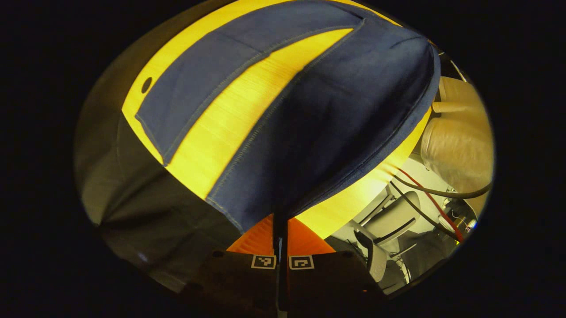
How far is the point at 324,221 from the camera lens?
8.81 inches

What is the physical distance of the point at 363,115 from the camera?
0.493 feet

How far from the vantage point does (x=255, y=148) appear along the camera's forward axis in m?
0.19

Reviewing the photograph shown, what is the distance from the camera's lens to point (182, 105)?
0.19 metres

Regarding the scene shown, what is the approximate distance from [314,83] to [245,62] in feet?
0.37

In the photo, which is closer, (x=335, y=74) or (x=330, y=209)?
(x=335, y=74)

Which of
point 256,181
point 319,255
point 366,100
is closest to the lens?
point 319,255

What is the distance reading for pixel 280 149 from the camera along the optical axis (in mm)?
185

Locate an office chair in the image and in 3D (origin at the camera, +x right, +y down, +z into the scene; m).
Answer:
[389, 225], at (0.435, 0.298, 0.394)

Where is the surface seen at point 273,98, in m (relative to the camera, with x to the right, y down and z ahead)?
(-0.012, -0.096, 0.175)

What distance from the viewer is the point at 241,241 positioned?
0.08 meters

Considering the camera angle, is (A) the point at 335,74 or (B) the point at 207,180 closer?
(A) the point at 335,74

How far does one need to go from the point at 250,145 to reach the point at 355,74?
0.19m

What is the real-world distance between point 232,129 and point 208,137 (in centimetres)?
4.7

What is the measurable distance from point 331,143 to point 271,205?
132 millimetres

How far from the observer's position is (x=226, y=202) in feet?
0.75

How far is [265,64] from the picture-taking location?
0.533ft

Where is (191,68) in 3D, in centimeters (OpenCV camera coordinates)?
(-16.6, -19.2, 16.2)
